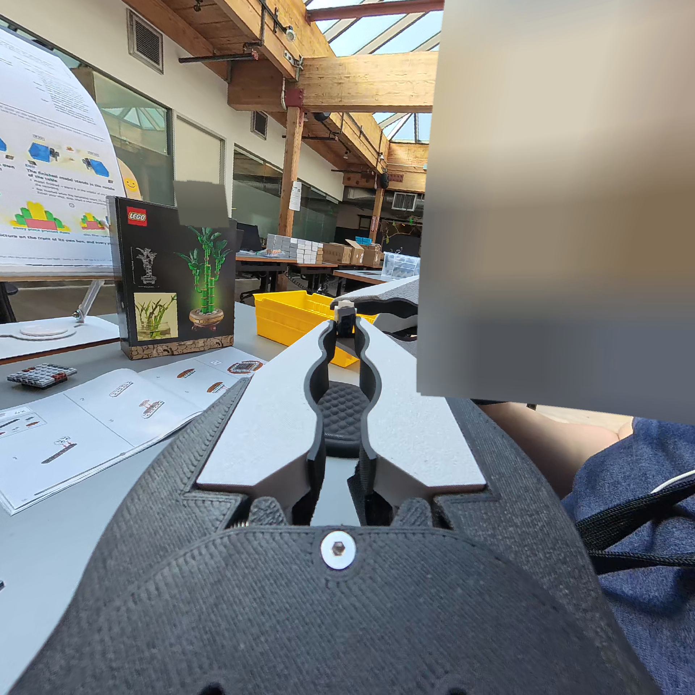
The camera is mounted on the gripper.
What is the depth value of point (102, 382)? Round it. 42 cm
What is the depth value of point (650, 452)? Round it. 19 cm
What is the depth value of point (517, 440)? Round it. 29 cm
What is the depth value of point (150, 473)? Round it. 7 cm
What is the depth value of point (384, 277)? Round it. 215 cm
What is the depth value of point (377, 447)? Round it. 7 cm
